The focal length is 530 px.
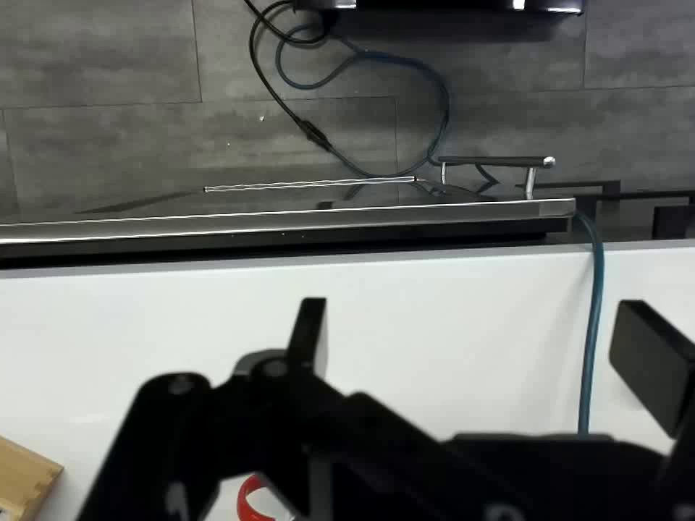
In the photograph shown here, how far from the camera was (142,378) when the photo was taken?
489 millimetres

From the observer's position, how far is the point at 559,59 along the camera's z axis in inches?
50.35

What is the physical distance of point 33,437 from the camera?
0.502 meters

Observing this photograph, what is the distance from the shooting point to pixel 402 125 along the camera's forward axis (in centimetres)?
130.7

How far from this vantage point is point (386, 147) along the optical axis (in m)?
1.317

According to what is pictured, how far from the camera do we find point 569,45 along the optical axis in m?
1.273

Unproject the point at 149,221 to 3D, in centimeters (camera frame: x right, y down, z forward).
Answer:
(-19.3, -3.8, 52.7)

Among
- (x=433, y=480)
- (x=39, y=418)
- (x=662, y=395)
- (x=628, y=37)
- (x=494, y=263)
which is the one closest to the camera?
(x=433, y=480)

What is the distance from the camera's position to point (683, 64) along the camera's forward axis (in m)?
1.279

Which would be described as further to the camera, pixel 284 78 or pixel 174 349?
pixel 284 78

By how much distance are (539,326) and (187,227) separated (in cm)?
34.5

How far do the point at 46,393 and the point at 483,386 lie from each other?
1.307ft

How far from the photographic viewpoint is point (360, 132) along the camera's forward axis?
1.310 m

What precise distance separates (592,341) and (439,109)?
0.972 m

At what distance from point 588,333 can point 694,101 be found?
1.179m

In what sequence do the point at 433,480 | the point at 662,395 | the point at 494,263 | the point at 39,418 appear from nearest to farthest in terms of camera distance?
the point at 433,480 < the point at 662,395 < the point at 494,263 < the point at 39,418

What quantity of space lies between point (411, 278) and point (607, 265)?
0.176 metres

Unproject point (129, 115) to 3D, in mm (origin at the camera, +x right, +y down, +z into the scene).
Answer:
(-527, -352, 1313)

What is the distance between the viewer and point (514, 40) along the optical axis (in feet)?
4.172

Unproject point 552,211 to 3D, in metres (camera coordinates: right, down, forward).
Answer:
(0.198, -0.047, 0.507)

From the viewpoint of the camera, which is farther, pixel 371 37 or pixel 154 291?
pixel 371 37

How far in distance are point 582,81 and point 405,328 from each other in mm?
1090

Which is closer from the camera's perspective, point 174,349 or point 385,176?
point 174,349
